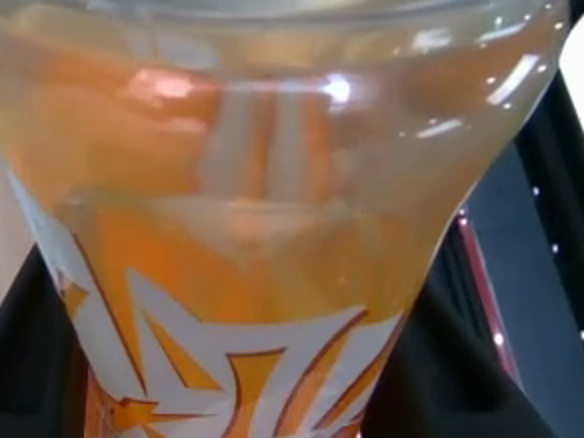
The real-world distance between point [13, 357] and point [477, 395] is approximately 6.0 cm.
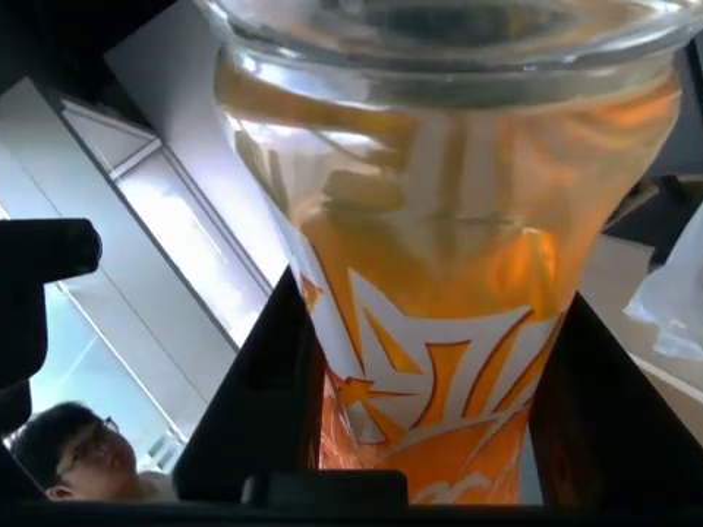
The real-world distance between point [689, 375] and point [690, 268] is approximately 16.2 cm.
